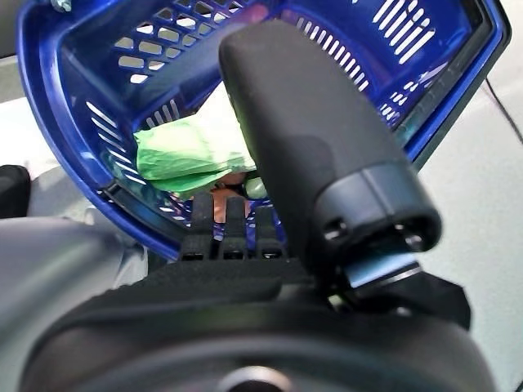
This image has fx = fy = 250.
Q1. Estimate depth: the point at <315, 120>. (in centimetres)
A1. 6.4cm

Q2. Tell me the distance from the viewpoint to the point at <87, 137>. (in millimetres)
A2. 209mm

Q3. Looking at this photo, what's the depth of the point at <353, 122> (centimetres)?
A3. 6.3cm

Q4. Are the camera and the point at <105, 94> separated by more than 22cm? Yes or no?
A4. yes

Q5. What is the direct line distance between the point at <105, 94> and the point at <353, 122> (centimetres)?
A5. 31.7cm

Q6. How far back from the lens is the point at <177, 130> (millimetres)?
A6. 342mm

